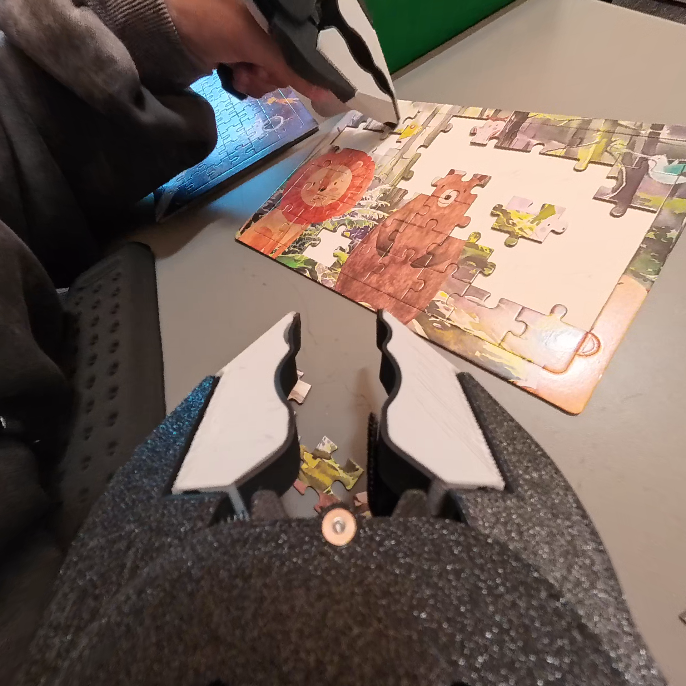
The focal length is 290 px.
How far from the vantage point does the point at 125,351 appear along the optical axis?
0.235 meters

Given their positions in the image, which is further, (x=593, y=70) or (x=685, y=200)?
(x=593, y=70)

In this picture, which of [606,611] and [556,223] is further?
[556,223]

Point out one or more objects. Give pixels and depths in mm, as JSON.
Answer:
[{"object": "brown bear", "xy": [419, 237], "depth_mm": 220}, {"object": "lion", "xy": [326, 182], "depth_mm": 279}, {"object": "blue finished puzzle", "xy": [237, 137], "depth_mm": 354}]

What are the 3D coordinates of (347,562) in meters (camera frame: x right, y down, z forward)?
(0.001, 0.036, 0.047)

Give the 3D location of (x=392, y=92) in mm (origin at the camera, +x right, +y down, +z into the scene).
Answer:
(43, -220, 253)

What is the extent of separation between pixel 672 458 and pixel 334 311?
19.3 cm

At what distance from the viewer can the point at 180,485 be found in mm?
62

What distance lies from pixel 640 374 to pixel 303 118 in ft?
1.258

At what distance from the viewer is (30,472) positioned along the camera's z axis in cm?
19.2

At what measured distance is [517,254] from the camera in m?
0.192

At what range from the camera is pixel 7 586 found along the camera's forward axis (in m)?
0.174

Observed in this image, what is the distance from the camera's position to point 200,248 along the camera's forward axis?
29.5 centimetres

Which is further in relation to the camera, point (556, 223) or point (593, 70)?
point (593, 70)

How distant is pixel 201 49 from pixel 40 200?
7.38 inches

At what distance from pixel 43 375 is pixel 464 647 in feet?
0.967

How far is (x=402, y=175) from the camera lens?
25.2 cm

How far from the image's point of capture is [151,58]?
21.4cm
